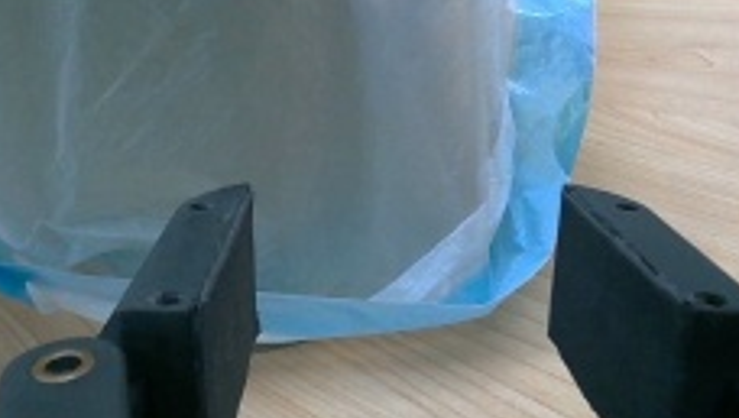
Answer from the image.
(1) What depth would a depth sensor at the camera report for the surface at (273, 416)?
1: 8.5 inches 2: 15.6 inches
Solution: 1
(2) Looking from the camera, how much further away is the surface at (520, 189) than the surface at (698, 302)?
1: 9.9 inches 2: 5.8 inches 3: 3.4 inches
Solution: 2
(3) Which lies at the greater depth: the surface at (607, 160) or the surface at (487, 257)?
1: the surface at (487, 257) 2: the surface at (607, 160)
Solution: 2
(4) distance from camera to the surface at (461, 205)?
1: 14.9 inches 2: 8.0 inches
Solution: 2
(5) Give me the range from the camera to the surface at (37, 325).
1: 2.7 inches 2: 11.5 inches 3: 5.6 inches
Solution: 2
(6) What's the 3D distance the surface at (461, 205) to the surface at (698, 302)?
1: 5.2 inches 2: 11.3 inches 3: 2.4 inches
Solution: 1
